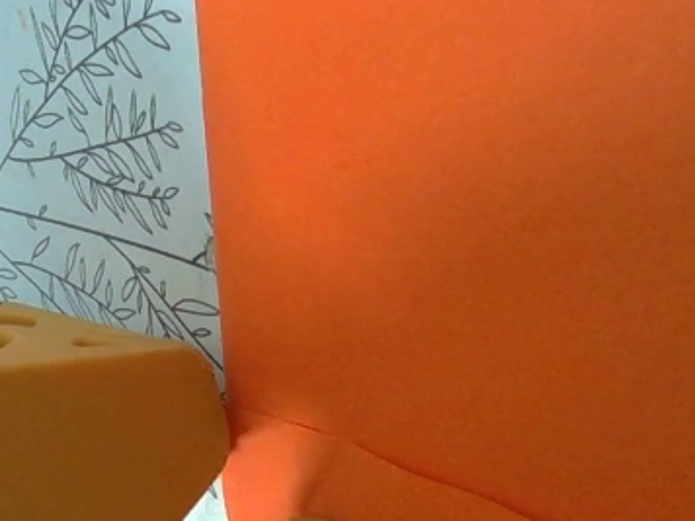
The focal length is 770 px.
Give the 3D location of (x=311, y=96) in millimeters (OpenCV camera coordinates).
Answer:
(-4, -16, 77)

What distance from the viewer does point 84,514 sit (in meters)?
0.07

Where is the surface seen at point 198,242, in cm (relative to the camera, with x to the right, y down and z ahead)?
(-1.9, -0.2, 9.5)

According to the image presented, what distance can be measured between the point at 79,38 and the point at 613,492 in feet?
0.28

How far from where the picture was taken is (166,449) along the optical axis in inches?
3.28

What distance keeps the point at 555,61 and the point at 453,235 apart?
1.7 centimetres

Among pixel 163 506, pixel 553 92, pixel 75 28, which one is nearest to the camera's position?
pixel 553 92

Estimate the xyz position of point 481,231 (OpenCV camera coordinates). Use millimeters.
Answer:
(11, -2, 67)

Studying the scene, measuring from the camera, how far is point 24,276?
130 millimetres

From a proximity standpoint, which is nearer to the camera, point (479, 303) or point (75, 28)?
point (479, 303)

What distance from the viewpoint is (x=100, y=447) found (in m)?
0.08

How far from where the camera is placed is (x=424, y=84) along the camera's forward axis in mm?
68

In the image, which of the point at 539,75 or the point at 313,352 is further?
the point at 313,352

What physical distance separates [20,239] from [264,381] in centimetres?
6.2

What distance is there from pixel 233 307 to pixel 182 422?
0.01 metres

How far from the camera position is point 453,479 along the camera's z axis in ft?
0.25

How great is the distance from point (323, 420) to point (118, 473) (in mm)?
23

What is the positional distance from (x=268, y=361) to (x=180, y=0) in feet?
0.14

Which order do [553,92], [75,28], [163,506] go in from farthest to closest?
[75,28], [163,506], [553,92]

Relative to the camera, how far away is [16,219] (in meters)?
0.13

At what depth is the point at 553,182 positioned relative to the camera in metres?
0.06

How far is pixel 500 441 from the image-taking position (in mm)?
71

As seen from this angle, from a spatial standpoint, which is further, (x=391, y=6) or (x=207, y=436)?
(x=207, y=436)
